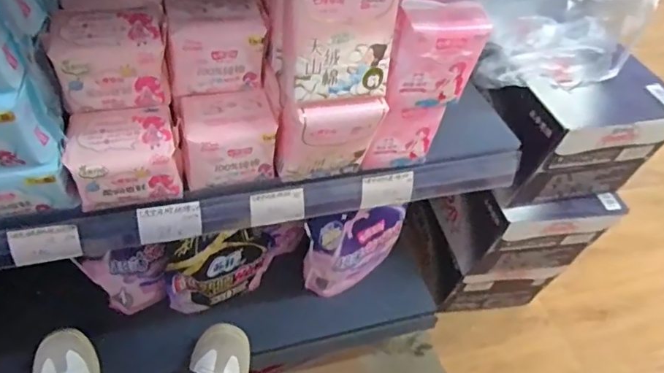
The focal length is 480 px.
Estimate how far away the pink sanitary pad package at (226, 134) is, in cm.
53.4
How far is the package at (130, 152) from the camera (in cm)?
50.2
